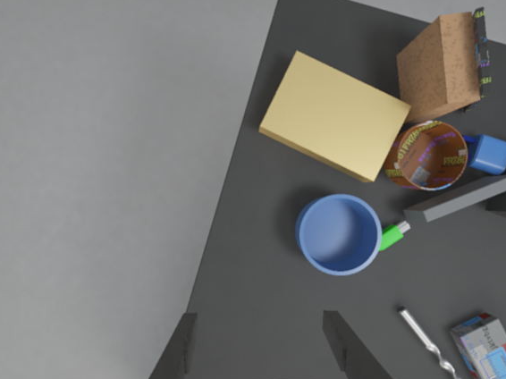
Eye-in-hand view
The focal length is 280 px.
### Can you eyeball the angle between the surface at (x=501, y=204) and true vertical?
~0°

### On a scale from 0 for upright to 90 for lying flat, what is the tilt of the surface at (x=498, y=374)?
~90°

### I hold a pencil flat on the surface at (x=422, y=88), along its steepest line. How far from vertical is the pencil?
~0°

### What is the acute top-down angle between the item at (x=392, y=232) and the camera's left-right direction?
~34°

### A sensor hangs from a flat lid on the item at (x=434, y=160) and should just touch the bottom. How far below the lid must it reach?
~4 centimetres

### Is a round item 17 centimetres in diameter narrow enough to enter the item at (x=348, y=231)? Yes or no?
no

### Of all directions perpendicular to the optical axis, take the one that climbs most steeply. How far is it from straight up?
~88°

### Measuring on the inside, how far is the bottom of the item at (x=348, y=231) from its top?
~4 centimetres

